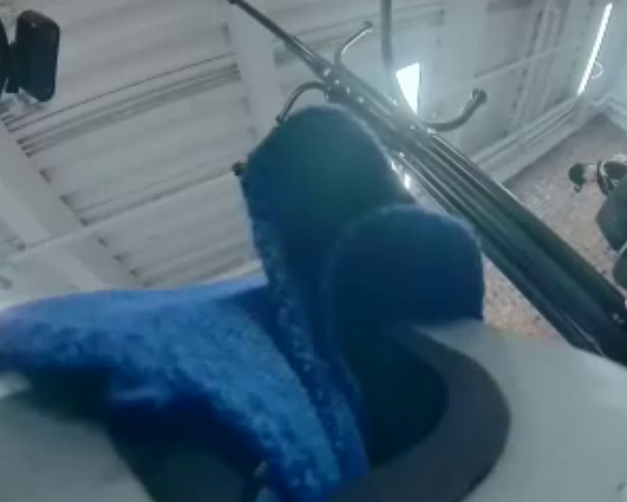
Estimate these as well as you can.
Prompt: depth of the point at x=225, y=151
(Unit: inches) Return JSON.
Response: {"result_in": 86}

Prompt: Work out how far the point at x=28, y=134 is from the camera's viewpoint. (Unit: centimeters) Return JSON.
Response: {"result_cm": 147}

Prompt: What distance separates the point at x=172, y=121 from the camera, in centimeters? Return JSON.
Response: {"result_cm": 182}

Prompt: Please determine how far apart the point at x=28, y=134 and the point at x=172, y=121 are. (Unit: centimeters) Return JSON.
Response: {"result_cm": 91}

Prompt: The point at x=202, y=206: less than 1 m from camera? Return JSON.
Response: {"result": false}

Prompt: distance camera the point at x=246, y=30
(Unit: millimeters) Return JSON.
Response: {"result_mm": 1332}

